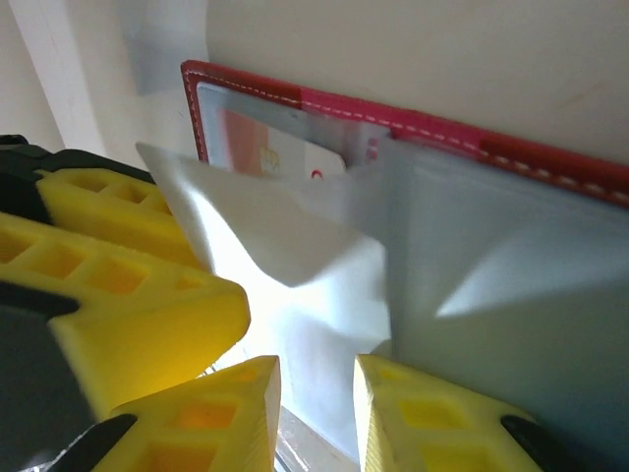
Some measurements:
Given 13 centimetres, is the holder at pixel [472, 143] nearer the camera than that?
Yes

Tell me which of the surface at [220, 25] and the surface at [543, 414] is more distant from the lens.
surface at [220, 25]

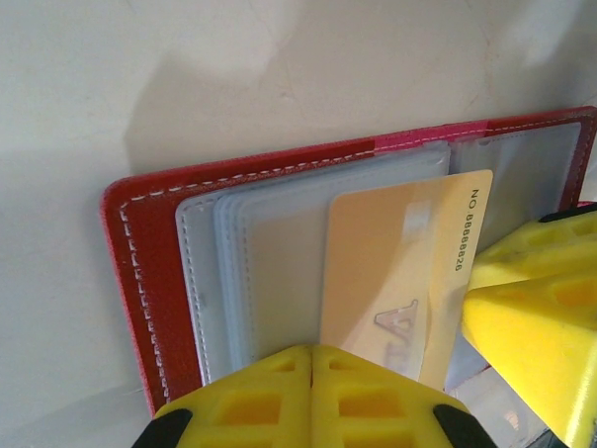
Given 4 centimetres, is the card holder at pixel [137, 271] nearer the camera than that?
No

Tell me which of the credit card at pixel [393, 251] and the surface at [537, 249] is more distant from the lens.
surface at [537, 249]

